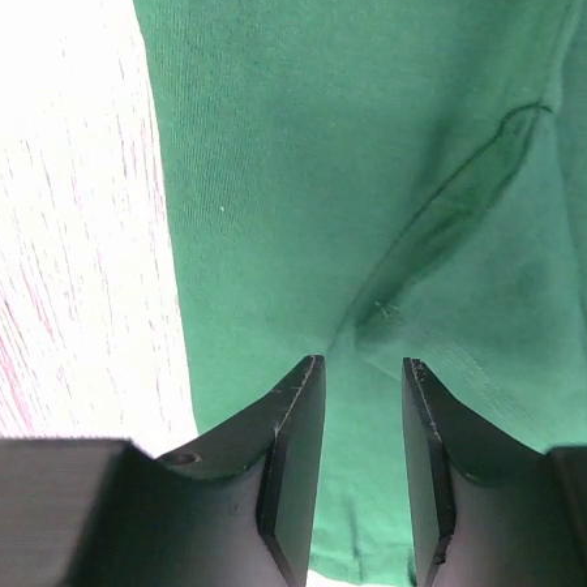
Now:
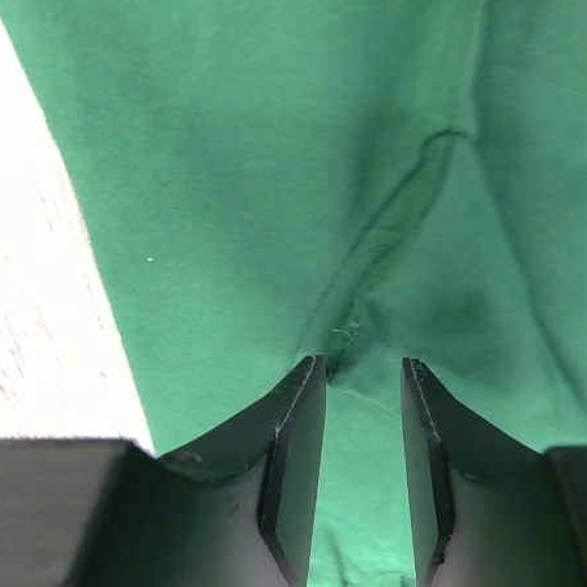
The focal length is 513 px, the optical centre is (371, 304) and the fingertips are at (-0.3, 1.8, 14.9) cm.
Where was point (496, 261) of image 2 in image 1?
[554, 239]
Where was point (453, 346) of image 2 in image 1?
[498, 322]
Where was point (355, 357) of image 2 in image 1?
[397, 329]
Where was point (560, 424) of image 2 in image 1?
out of view
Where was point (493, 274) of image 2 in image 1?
[550, 251]
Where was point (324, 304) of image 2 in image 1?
[378, 273]
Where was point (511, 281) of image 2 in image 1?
[565, 260]
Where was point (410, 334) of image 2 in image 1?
[456, 308]
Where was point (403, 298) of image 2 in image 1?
[460, 268]
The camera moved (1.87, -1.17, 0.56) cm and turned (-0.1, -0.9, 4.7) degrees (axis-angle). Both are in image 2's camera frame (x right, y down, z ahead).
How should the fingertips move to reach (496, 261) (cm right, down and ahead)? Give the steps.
In image 1: (554, 239)
Lens distortion: small
Without the rotation = (554, 239) rotated by (0.1, 0.9, -4.7) degrees = (557, 223)
Parallax in x = 557 − 496 = 61 px
Pixels from centre = 557 − 371 = 186 px
Depth = (focal length × move right − pixels from centre × move ahead) / parallax = (513 × 1.87 − 186 × 0.56) / 61 = (959.31 − 104.16) / 61 = 855.15 / 61 = 14.0 cm
Right of the camera = (x − centre x) × depth / focal length = (496 − 371) × 14.0 / 513 = 3.4 cm
Down from the camera = (y − centre y) × depth / focal length = (261 − 304) × 14.0 / 513 = -1.2 cm
Offset = (right, down, depth) − fingertips = (3.4, -1.2, 14.0) − (-0.3, 1.8, 14.9) = (3.7, -3.0, -0.9) cm
Between the fingers? no
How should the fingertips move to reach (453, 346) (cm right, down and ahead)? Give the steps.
In image 1: (498, 322)
Lens distortion: small
Without the rotation = (498, 322) rotated by (0.1, 0.9, -4.7) degrees = (508, 310)
Parallax in x = 508 − 453 = 55 px
Pixels from centre = 508 − 371 = 137 px
Depth = (focal length × move right − pixels from centre × move ahead) / parallax = (513 × 1.87 − 137 × 0.56) / 55 = (959.31 − 76.72) / 55 = 882.59 / 55 = 16.0 cm
Right of the camera = (x − centre x) × depth / focal length = (453 − 371) × 16.0 / 513 = 2.6 cm
Down from the camera = (y − centre y) × depth / focal length = (346 − 304) × 16.0 / 513 = 1.3 cm
Offset = (right, down, depth) − fingertips = (2.6, 1.3, 16.0) − (-0.3, 1.8, 14.9) = (2.9, -0.5, 1.1) cm
Between the fingers? maybe
